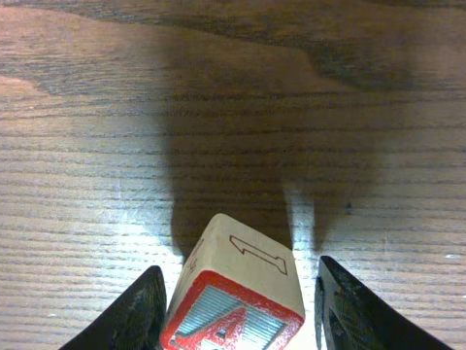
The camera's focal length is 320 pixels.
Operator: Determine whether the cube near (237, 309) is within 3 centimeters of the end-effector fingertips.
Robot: Yes
